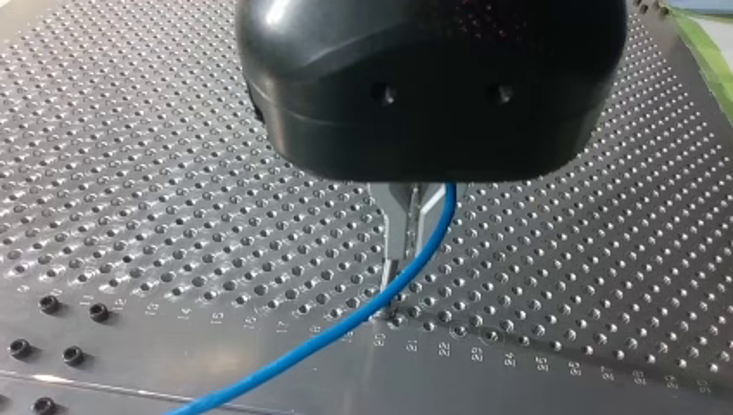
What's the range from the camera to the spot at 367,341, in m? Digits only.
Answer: 0.319
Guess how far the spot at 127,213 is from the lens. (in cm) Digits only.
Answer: 37.5
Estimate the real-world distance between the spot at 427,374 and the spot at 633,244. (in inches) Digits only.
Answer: 8.1
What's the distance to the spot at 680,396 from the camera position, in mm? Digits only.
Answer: 313
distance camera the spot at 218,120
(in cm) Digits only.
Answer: 46.9
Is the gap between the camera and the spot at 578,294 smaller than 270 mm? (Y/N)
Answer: N
